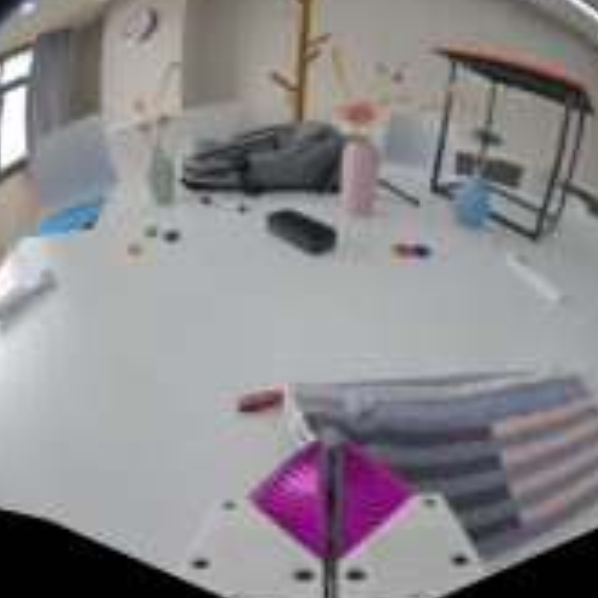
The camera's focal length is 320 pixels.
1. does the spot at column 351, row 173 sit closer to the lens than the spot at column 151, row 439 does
No
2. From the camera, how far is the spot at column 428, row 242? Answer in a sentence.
Seen from the camera, the spot at column 428, row 242 lies at a depth of 21.6 in.
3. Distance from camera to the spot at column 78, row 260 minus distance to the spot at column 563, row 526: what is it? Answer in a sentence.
In this image, the spot at column 78, row 260 is behind the spot at column 563, row 526 by roughly 15.0 in.
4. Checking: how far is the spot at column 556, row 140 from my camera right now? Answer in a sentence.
The camera is separated from the spot at column 556, row 140 by 77.7 in.
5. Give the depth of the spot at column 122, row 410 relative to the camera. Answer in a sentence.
Judging by eye, the spot at column 122, row 410 is 10.2 in from the camera.
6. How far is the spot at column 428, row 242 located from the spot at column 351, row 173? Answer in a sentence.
Between the spot at column 428, row 242 and the spot at column 351, row 173, the distance is 7.9 in.
